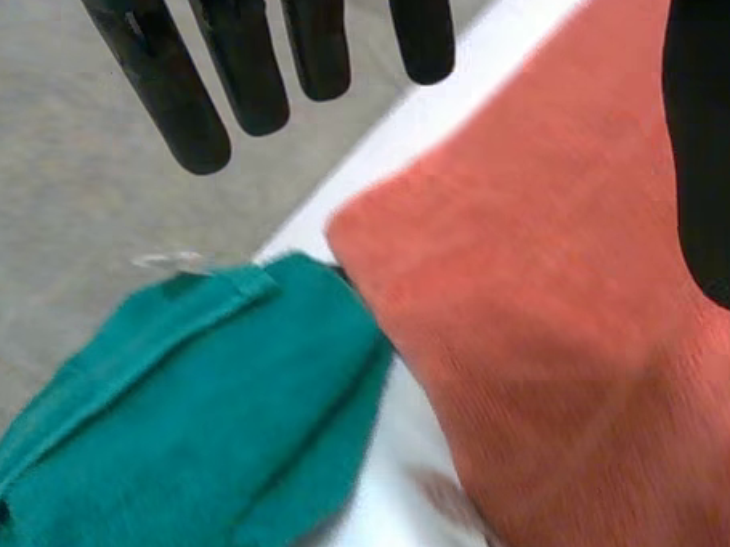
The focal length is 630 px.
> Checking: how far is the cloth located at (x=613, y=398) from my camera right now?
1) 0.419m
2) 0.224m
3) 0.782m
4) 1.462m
2) 0.224m
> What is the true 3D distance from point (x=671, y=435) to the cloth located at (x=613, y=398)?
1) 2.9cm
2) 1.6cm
1) 2.9cm
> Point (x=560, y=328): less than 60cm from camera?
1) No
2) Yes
2) Yes
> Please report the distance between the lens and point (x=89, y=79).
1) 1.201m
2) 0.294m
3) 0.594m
3) 0.594m
